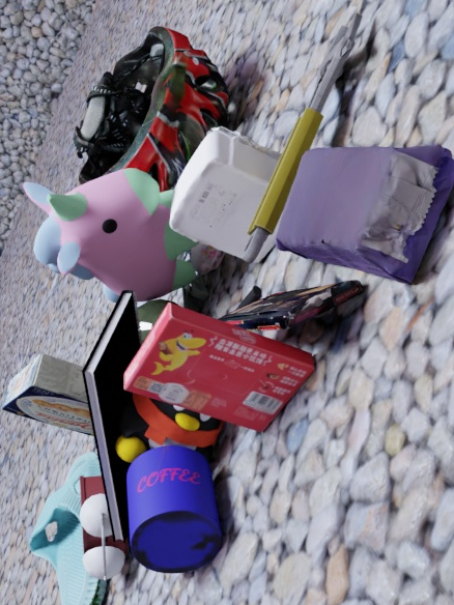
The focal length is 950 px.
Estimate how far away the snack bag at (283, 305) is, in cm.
79.2
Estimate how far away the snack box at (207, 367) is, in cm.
78.1
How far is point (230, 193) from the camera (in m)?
0.892
